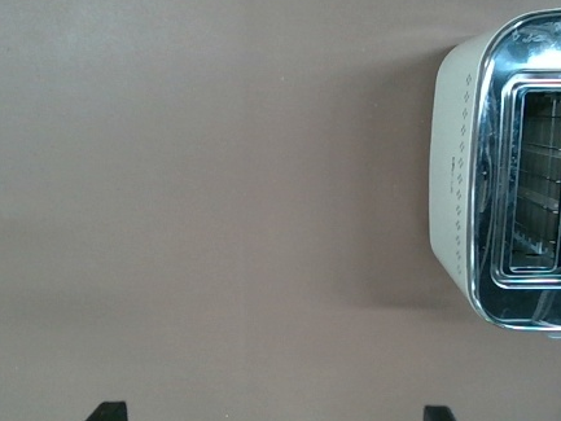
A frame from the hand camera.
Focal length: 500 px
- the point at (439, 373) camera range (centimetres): 60.0
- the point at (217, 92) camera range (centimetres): 55.5
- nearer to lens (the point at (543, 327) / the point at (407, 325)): point at (543, 327)
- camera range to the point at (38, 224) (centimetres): 60.1
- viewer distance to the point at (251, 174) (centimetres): 56.9
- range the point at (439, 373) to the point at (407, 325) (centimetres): 7.8
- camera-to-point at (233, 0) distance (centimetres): 53.6
